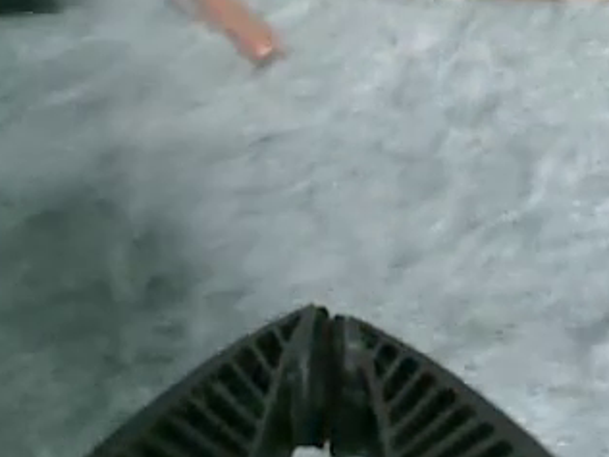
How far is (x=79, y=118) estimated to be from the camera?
250 millimetres

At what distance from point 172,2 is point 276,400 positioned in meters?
0.180

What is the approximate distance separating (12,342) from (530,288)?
131 millimetres

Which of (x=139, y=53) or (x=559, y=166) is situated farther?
(x=139, y=53)

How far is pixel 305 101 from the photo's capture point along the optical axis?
246 millimetres

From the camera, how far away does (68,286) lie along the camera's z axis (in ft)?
0.762

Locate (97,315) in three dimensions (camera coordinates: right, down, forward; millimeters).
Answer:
(-52, 22, 229)

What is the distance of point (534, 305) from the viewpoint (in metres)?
0.219

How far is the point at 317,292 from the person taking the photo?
226 millimetres

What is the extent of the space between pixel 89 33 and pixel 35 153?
40 mm

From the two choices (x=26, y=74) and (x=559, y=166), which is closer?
(x=559, y=166)

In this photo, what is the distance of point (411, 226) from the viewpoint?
23.0cm

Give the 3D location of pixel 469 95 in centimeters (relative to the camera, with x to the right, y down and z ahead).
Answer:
(4.7, -3.8, 24.2)

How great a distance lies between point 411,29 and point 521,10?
0.110 ft

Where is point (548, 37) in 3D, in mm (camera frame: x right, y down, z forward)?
(71, -56, 247)

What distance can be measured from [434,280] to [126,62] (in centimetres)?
10.9

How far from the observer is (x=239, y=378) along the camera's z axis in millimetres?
111

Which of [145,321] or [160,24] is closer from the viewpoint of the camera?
[145,321]

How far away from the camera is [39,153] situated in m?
0.247

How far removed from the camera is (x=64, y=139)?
247 millimetres

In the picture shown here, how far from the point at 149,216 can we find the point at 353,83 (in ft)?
0.222
